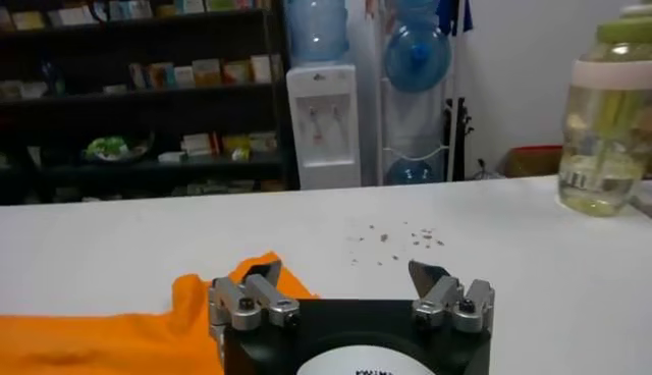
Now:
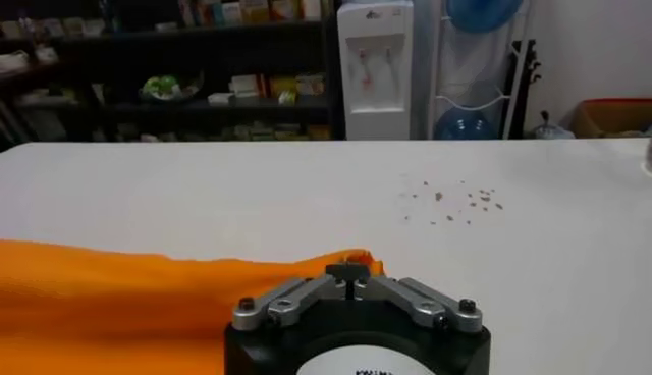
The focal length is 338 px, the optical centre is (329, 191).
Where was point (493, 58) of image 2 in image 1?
[431, 114]
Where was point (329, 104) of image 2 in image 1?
[283, 159]
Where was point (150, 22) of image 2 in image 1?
[98, 85]
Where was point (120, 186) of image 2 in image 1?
[50, 249]
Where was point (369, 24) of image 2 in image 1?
[316, 86]
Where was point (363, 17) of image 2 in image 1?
[310, 79]
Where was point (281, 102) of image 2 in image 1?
[235, 159]
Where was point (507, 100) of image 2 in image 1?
[447, 150]
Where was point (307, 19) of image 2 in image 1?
[258, 82]
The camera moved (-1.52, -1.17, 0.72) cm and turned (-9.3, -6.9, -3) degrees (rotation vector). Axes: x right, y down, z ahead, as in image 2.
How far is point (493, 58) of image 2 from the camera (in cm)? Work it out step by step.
Same point in image 1: (431, 114)
Lens distortion: small
Corrected for the turn = (431, 114) rotated by (9.3, 6.9, 3) degrees = (490, 55)
Shift in x = 490 - 493 = -3 px, too small to triangulate
Estimated depth: about 160.4 cm
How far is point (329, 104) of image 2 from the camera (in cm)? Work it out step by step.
Same point in image 1: (283, 159)
Lens distortion: small
Corrected for the turn = (283, 159) rotated by (9.3, 6.9, 3) degrees = (327, 101)
Shift in y = 101 - 104 = -3 px, too small to triangulate
Estimated depth: about 163.1 cm
